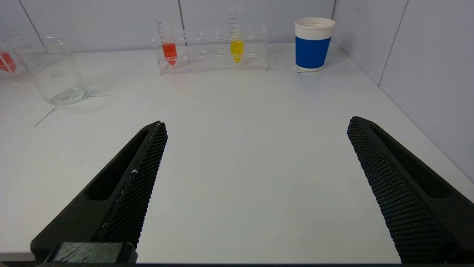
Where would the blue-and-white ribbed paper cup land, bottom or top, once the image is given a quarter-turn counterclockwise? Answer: top
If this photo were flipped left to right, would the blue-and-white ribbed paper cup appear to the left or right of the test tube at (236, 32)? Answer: left
